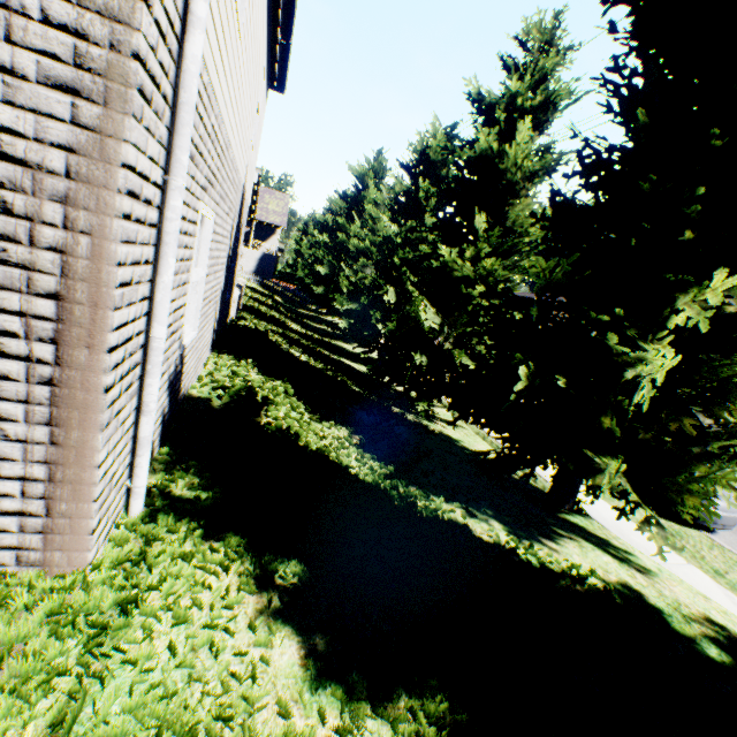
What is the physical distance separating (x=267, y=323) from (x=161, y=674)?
17.0 meters

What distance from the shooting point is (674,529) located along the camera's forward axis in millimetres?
8445

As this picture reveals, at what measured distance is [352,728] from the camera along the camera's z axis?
208cm

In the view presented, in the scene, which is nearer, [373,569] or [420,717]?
[420,717]

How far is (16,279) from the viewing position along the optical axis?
1801 millimetres

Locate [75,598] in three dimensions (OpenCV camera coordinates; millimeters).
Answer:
(-1678, 1315, 2109)

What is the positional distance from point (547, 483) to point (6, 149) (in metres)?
10.4

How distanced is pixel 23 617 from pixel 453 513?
14.4 feet

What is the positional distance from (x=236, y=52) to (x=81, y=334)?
4.07m

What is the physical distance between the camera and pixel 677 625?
4035mm

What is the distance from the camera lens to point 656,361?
4281 millimetres

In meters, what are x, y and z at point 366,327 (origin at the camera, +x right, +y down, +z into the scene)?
(-0.07, -1.76, 15.83)

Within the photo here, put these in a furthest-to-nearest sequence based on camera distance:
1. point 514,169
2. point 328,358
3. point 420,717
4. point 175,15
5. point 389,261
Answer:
1. point 389,261
2. point 328,358
3. point 514,169
4. point 420,717
5. point 175,15

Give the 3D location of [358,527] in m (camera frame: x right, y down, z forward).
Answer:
(-0.10, 1.66, 3.84)

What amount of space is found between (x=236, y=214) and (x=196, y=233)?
4.38 metres

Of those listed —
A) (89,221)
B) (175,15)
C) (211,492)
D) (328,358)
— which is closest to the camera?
(89,221)

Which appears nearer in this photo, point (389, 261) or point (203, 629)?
point (203, 629)

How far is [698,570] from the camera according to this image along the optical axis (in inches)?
275

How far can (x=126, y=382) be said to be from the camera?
92.5 inches

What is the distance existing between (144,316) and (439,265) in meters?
8.68

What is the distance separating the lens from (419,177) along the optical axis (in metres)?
15.2

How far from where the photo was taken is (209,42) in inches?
113

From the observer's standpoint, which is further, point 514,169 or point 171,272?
point 514,169
